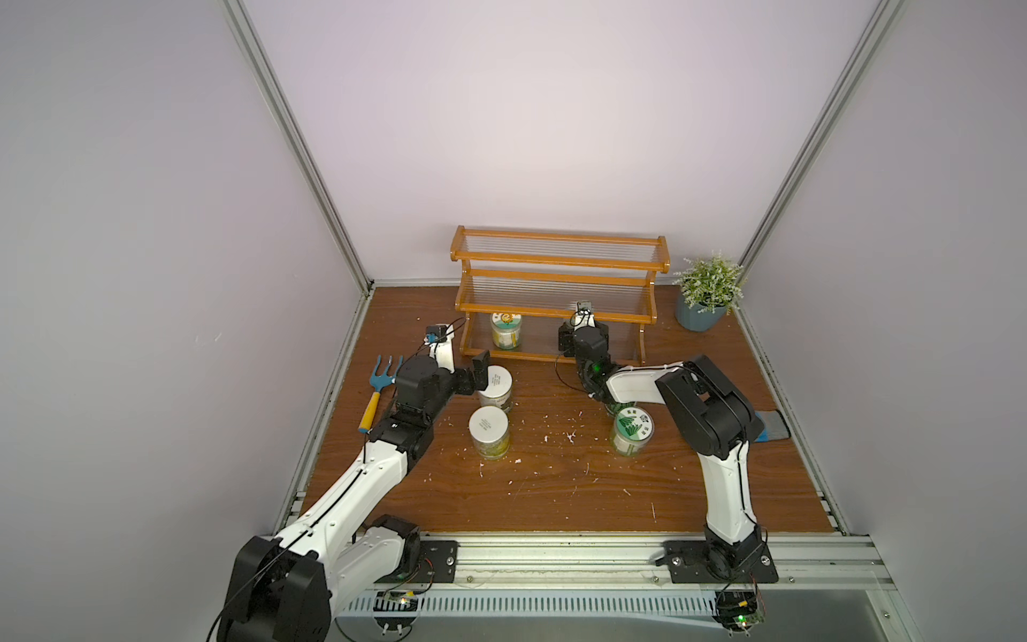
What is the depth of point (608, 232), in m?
1.14
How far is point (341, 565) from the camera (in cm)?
52.7
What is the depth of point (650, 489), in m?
0.84
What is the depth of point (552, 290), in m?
0.98
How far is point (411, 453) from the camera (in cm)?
58.8
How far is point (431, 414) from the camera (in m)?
0.66
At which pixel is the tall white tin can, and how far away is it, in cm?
(488, 425), 82.6 cm
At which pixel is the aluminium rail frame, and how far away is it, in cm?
(542, 573), 74.2 cm
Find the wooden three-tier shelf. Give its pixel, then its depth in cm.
(542, 279), 97.8 cm
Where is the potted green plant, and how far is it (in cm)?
(697, 306), 101.1 cm
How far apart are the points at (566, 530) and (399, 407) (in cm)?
43.6
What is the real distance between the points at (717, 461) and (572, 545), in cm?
38.2
